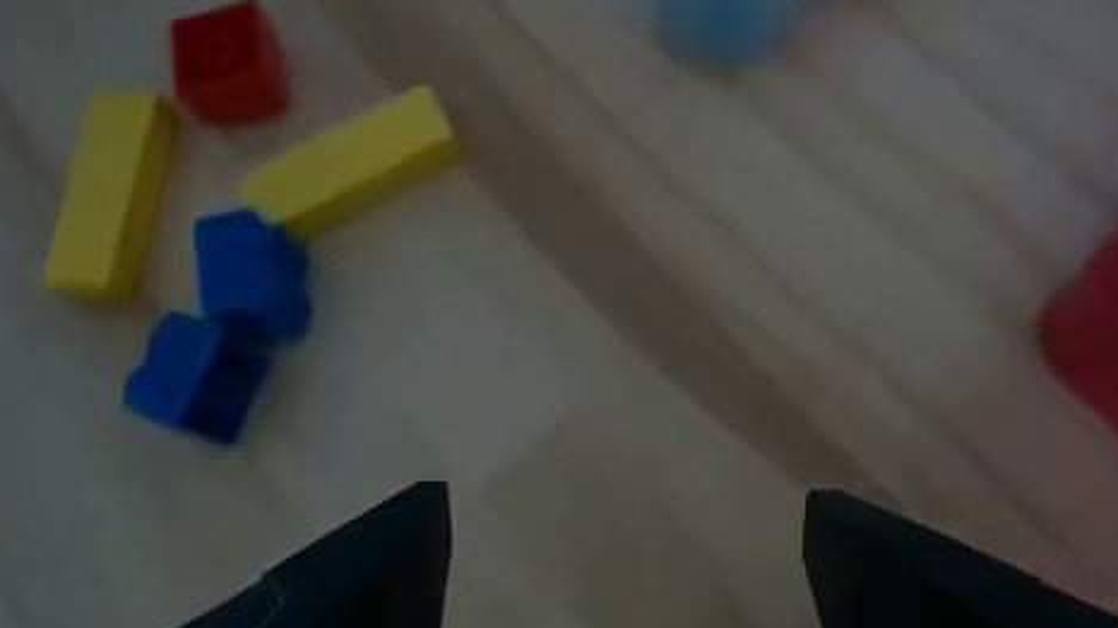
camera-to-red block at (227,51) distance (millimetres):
263
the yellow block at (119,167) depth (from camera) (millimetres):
264
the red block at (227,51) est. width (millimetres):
35
